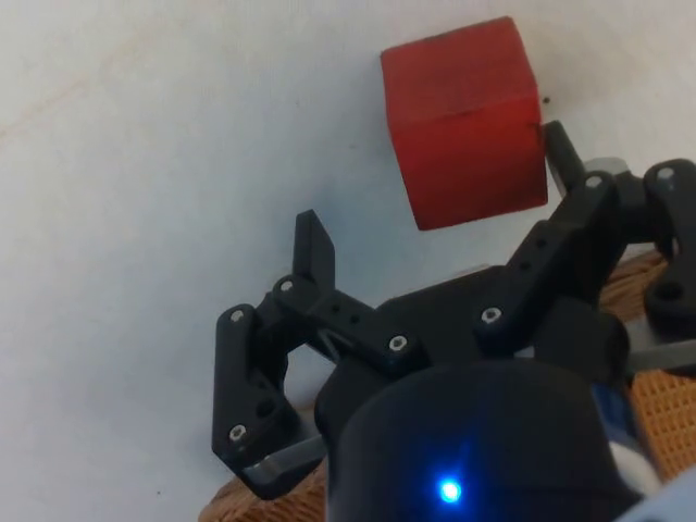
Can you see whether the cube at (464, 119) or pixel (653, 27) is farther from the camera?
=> Pixel (653, 27).
